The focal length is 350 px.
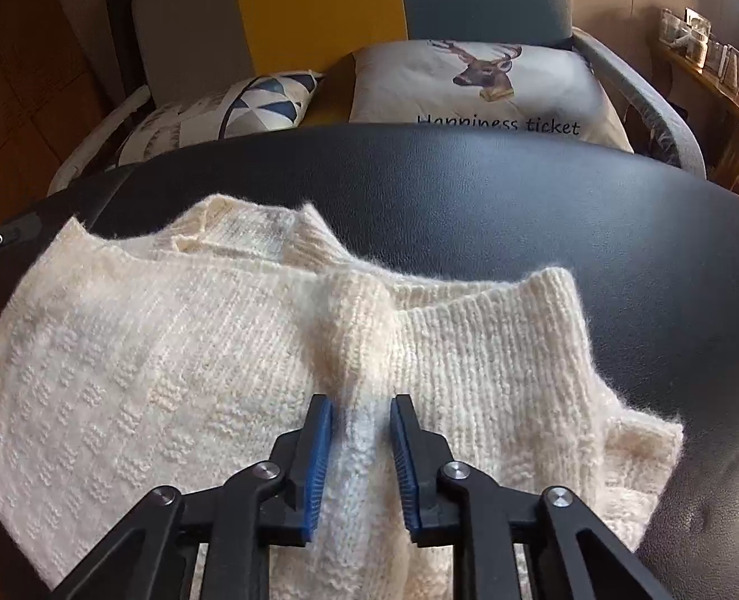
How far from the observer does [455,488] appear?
0.232ft

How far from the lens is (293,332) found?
5.91 inches

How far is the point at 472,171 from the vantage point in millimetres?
248

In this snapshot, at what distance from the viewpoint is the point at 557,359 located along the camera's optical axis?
118 mm

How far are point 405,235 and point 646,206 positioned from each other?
20.9 centimetres

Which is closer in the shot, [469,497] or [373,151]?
[469,497]

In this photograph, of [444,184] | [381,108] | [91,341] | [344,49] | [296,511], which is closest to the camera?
[296,511]

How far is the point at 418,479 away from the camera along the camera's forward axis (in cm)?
7.4

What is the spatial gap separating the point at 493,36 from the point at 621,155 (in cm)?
52.8

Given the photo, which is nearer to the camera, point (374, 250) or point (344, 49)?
point (374, 250)

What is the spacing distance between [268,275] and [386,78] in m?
0.527

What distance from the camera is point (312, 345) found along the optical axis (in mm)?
143

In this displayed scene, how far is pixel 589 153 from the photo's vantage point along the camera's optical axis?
252mm

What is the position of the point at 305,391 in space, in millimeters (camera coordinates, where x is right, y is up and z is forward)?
(-25, -36, 132)

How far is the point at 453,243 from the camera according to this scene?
0.212 m

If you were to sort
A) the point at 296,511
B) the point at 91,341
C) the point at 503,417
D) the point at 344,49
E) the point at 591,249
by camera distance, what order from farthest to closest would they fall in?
the point at 344,49 > the point at 591,249 > the point at 91,341 > the point at 503,417 > the point at 296,511

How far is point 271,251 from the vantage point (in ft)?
0.652

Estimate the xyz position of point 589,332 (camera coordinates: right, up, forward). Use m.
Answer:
(0.125, -0.017, 0.168)

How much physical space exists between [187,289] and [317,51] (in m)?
0.743

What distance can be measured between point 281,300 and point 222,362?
4.1cm

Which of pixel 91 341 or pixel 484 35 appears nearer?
pixel 91 341

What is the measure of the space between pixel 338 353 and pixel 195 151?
0.340m

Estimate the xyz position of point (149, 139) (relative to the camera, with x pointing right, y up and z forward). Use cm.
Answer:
(-47.9, 36.1, 59.2)
